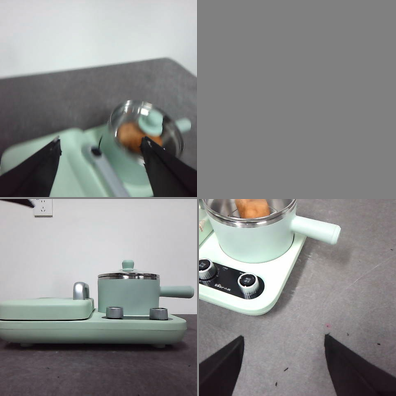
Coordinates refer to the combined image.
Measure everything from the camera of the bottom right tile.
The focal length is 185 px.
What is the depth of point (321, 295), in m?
0.377
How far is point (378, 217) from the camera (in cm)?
50.8
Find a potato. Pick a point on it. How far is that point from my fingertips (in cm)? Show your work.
Where the fingertips would meet: pixel (284, 341), depth ≈ 12.3 cm
Potato: pixel (252, 207), depth ≈ 30.6 cm
Forward = object depth − fingertip depth = 30.6 − 12.3 = 18.3 cm
Right of the fingertips ≈ -5.2 cm
Down from the fingertips ≈ -17.7 cm
Total distance = √(forward² + right² + down²) = √(18.3² + (-5.2)² + (-17.7)²) = 26.0 cm
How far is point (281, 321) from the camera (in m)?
0.346
